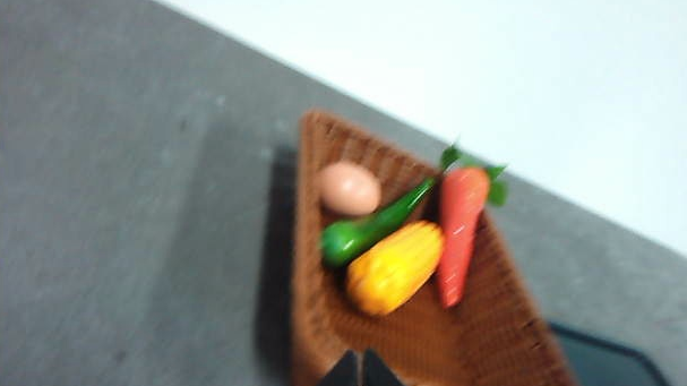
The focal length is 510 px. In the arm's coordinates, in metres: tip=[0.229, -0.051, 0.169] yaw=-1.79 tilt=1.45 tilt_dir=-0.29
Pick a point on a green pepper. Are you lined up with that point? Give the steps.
Green pepper: pixel (348, 239)
Going straight down, the gripper lands: below the picture
Offset right in the picture ≈ 0.031 m
Offset up in the picture ≈ 0.222 m
Picture right, in the arm's axes = (cos(yaw), sin(yaw)) = (cos(-1.79), sin(-1.79)) = (-0.217, -0.976)
Picture up, in the arm's axes = (-sin(yaw), cos(yaw)) = (0.976, -0.217)
Move = offset right × picture right + offset up × picture up = 0.031 × (-0.217, -0.976) + 0.222 × (0.976, -0.217) = (0.210, -0.078) m
Goal = tip + move = (0.229, -0.051) + (0.210, -0.078) = (0.439, -0.129) m
Distance to move = √(0.210² + (-0.078)²) = 0.224 m
Lined up (within 0.02 m)? 0.224 ≥ 0.02, so no
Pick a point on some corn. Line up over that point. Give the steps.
Corn: pixel (386, 274)
Going straight down, the gripper lands: below the picture
Offset right in the picture ≈ 0.057 m
Offset up in the picture ≈ 0.186 m
Picture right, in the arm's axes = (cos(yaw), sin(yaw)) = (cos(-1.79), sin(-1.79)) = (-0.217, -0.976)
Picture up, in the arm's axes = (-sin(yaw), cos(yaw)) = (0.976, -0.217)
Move = offset right × picture right + offset up × picture up = 0.057 × (-0.217, -0.976) + 0.186 × (0.976, -0.217) = (0.169, -0.096) m
Goal = tip + move = (0.229, -0.051) + (0.169, -0.096) = (0.398, -0.147) m
Distance to move = √(0.169² + (-0.096)²) = 0.194 m
Lined up already (within 0.02 m)? 0.194 ≥ 0.02, so no
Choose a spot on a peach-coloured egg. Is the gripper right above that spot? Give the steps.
Peach-coloured egg: pixel (350, 191)
Going straight down, the gripper lands: below the picture
Offset right in the picture ≈ 0.029 m
Offset up in the picture ≈ 0.296 m
Picture right, in the arm's axes = (cos(yaw), sin(yaw)) = (cos(-1.79), sin(-1.79)) = (-0.217, -0.976)
Picture up, in the arm's axes = (-sin(yaw), cos(yaw)) = (0.976, -0.217)
Move = offset right × picture right + offset up × picture up = 0.029 × (-0.217, -0.976) + 0.296 × (0.976, -0.217) = (0.283, -0.093) m
Goal = tip + move = (0.229, -0.051) + (0.283, -0.093) = (0.512, -0.144) m
Distance to move = √(0.283² + (-0.093)²) = 0.298 m
Lined up (within 0.02 m)? 0.298 ≥ 0.02, so no
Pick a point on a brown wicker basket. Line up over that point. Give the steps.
Brown wicker basket: pixel (481, 361)
Going straight down, the gripper lands: below the picture
Offset right in the picture ≈ 0.155 m
Offset up in the picture ≈ 0.190 m
Picture right, in the arm's axes = (cos(yaw), sin(yaw)) = (cos(-1.79), sin(-1.79)) = (-0.217, -0.976)
Picture up, in the arm's axes = (-sin(yaw), cos(yaw)) = (0.976, -0.217)
Move = offset right × picture right + offset up × picture up = 0.155 × (-0.217, -0.976) + 0.190 × (0.976, -0.217) = (0.152, -0.193) m
Goal = tip + move = (0.229, -0.051) + (0.152, -0.193) = (0.381, -0.244) m
Distance to move = √(0.152² + (-0.193)²) = 0.246 m
Lined up already (within 0.02 m)? 0.246 ≥ 0.02, so no
